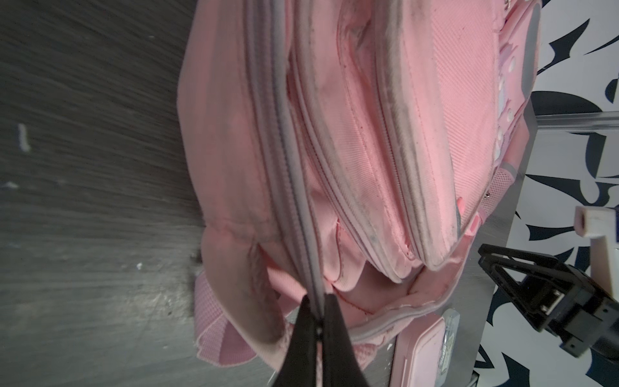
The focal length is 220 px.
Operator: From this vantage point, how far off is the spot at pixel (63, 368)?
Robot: The spot at pixel (63, 368) sits about 10.2cm away.
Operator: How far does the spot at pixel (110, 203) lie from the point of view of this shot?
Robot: Roughly 10.4cm.
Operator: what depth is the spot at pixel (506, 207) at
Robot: It's 56.7cm away.
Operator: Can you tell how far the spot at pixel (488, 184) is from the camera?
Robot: Somewhere near 23.4cm.
